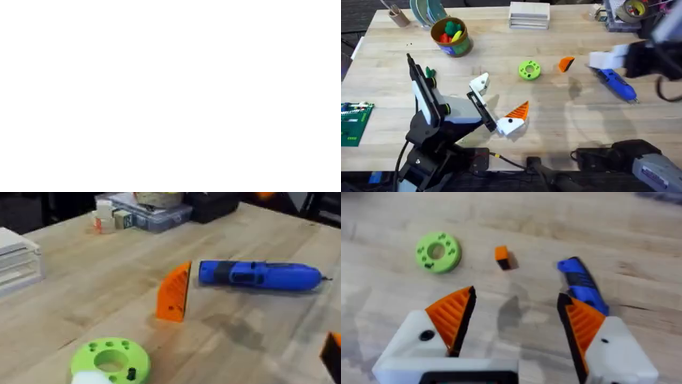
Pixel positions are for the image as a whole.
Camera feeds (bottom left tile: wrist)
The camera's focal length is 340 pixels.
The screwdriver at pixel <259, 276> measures 4 cm across.
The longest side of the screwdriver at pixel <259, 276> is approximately 22 cm.
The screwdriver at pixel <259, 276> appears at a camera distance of 55 cm.
